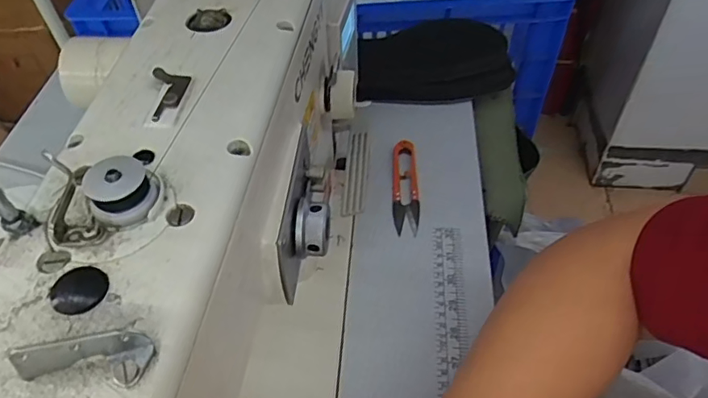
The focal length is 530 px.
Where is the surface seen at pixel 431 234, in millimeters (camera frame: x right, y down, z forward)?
(72, 34, 503)

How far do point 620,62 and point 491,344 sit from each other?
132.6 cm

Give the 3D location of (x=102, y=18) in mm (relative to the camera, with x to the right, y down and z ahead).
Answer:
(-333, -239, 701)

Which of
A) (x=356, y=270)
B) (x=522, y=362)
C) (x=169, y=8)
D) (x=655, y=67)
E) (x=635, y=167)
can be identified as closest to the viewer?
(x=522, y=362)

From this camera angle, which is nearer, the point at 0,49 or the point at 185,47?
the point at 185,47

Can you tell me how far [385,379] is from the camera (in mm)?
411

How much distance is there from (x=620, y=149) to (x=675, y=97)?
193mm

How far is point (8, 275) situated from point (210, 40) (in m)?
0.171

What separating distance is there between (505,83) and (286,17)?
1.269ft

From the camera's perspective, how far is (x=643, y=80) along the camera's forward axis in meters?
1.337

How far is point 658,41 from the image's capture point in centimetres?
125.2

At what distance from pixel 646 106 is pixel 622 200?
1.021ft

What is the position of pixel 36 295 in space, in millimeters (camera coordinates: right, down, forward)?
(-121, 37, 200)

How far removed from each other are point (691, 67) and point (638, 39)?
0.459 feet

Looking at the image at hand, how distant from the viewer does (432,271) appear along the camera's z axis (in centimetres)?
47.6

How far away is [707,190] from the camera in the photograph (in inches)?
60.96

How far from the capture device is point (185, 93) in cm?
28.1

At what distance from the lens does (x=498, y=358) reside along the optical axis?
308 millimetres

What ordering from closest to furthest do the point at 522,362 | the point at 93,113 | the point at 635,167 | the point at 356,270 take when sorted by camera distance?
the point at 93,113 < the point at 522,362 < the point at 356,270 < the point at 635,167

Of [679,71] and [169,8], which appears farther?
[679,71]

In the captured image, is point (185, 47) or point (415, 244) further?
point (415, 244)

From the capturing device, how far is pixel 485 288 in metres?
0.466

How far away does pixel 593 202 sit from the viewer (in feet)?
5.193
